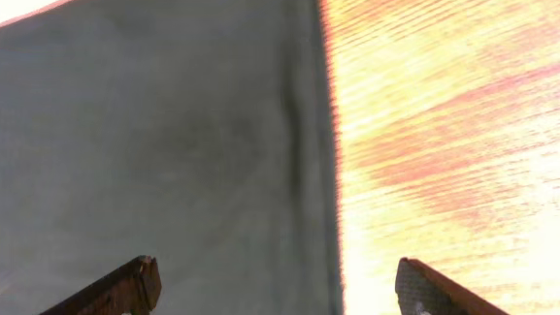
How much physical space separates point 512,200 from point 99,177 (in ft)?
0.748

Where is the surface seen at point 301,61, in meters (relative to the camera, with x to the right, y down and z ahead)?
(0.010, -0.045, 0.148)

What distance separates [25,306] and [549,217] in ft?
1.202

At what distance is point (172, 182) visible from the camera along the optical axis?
0.610 feet

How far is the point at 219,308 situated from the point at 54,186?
144 mm

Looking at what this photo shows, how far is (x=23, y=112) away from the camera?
8.35 inches

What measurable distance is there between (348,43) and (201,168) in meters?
0.101

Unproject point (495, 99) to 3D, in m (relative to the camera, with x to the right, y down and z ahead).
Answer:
(0.088, -0.024, 0.127)

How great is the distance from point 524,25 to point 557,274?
10.5cm

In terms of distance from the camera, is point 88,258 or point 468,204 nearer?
point 468,204

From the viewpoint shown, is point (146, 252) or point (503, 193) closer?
point (503, 193)

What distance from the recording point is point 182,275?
7.85 inches

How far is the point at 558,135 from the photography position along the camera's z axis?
0.124m

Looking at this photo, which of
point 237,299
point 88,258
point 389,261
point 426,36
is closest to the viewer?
point 426,36

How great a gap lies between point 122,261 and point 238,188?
10.9cm

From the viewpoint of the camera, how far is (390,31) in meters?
0.134

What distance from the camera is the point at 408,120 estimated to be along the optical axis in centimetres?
13.9

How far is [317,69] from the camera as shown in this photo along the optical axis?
146 millimetres

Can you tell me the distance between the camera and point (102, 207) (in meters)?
0.209

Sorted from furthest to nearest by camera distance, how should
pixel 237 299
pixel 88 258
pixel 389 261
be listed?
pixel 88 258 > pixel 237 299 > pixel 389 261

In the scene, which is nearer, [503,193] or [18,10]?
[503,193]

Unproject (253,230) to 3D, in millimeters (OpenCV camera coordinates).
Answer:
(-15, 41, 176)

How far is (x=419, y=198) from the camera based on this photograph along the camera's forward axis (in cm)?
14.5
